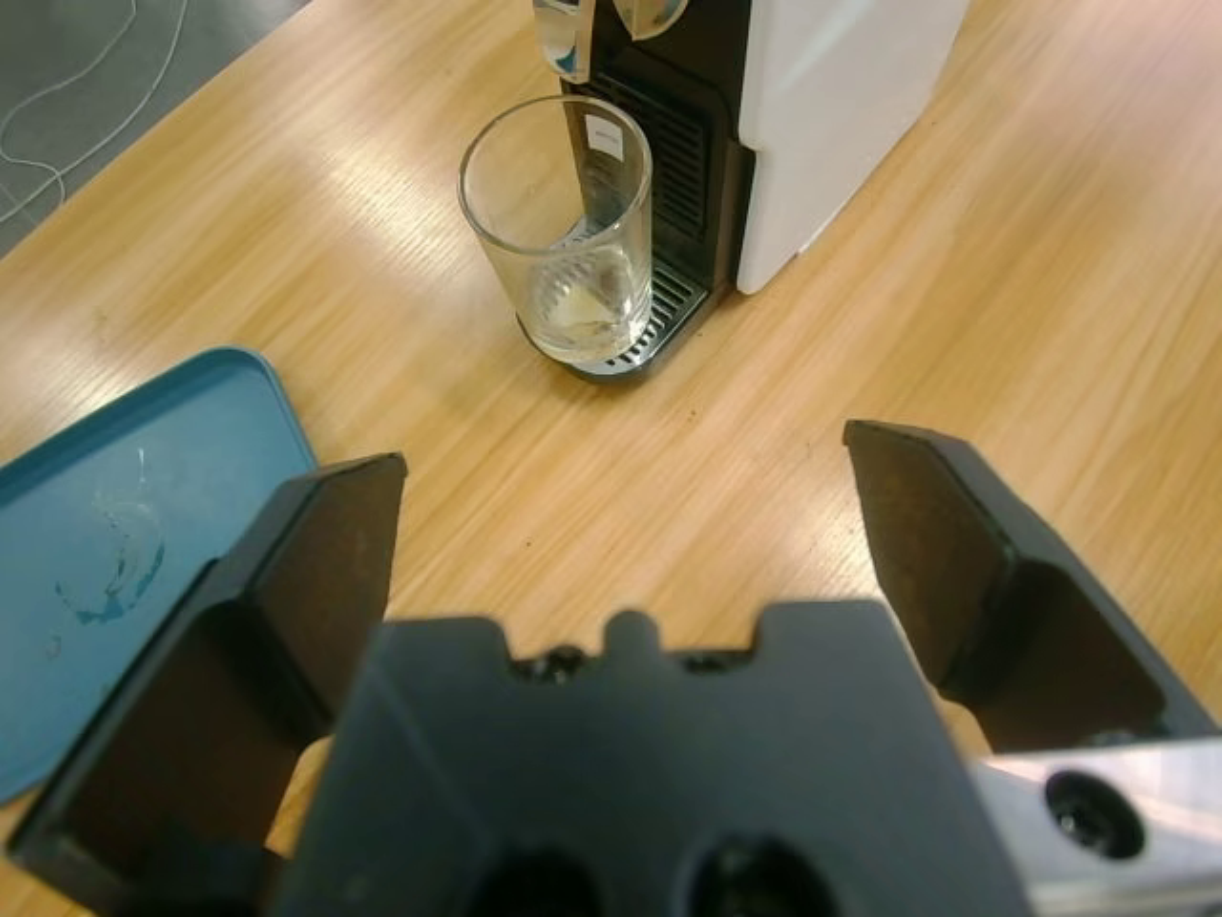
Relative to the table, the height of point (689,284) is 25 mm.
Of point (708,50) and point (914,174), point (708,50) is higher.
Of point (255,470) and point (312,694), point (255,470) is lower.
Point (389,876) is 225 mm above the table.
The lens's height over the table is 269 mm.
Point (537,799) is 221 mm above the table.
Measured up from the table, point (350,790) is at 221 mm.
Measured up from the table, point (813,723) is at 217 mm.
